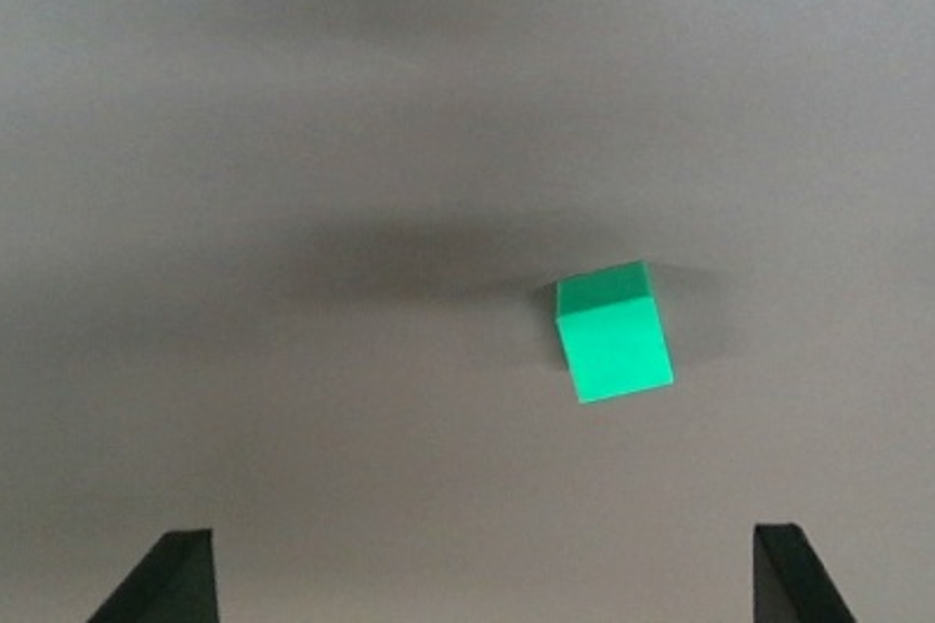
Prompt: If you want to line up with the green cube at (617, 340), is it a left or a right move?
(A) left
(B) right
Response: (B) right

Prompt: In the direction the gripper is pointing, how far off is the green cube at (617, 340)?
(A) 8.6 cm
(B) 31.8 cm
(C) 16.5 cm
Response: (C) 16.5 cm

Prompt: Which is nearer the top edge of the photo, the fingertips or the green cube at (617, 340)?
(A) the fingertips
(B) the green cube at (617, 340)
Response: (B) the green cube at (617, 340)

